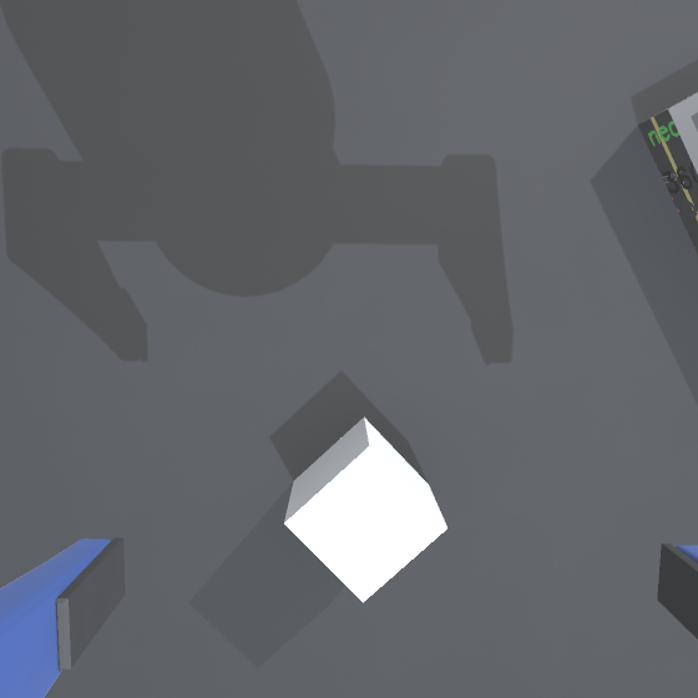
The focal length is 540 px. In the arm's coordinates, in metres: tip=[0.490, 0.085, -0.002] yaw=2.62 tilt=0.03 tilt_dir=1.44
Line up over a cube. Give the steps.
Cube: pixel (363, 510)
Going straight down, the gripper lands at: (378, 488)
Offset right in the image ≈ -0.004 m
Offset up in the image ≈ -0.006 m
Image right, in the arm's axes = (cos(yaw), sin(yaw)) = (cos(2.62), sin(2.62)) = (-0.867, 0.498)
Image up, in the arm's axes = (-sin(yaw), cos(yaw)) = (-0.498, -0.867)
Move = offset right × image right + offset up × image up = -0.004 × (-0.867, 0.498) + (-0.006) × (-0.498, -0.867) = (0.006, 0.003) m
New position = tip + move = (0.490, 0.085) + (0.006, 0.003) = (0.496, 0.088) m
Length of the move = √(0.006² + 0.003²) = 0.007 m
Lined up before the move (within 0.02 m)? 0.007 < 0.02, so yes
